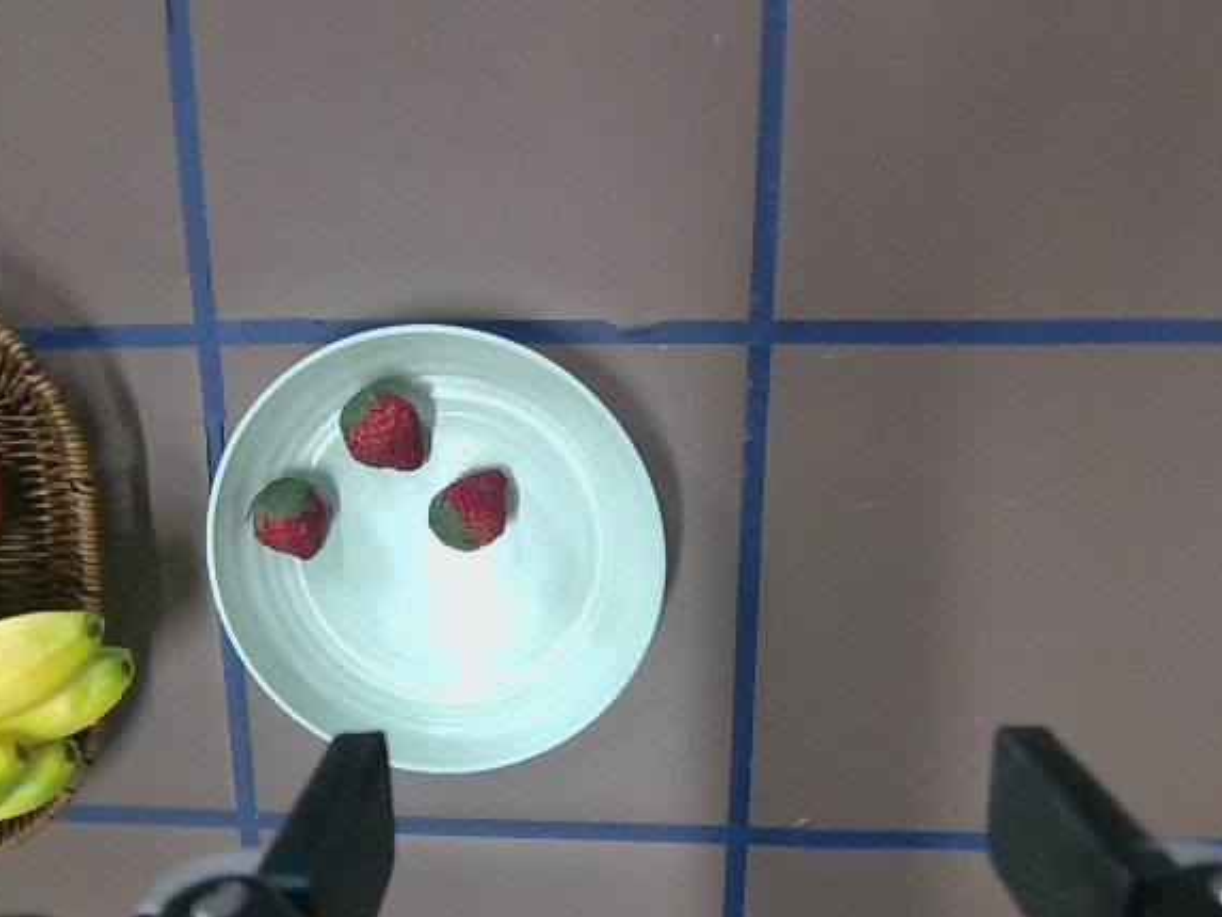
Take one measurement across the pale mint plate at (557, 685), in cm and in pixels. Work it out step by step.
Physical size ≈ 19.8 cm
Opposite edges: (219, 461), (653, 634)
Apparent size = sqrt((653 - 219)^2 + (634 - 461)^2) = 467 px
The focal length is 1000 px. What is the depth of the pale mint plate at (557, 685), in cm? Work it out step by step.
Depth = focal length * physical size / apparent size = 1000 * 19.8 / 467 = 42.4 cm
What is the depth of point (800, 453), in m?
0.43
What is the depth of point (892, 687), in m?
0.46
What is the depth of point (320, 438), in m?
0.43
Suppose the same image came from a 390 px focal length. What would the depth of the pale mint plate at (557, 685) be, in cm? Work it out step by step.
Depth = focal length * physical size / apparent size = 390 * 19.8 / 467 = 16.5 cm
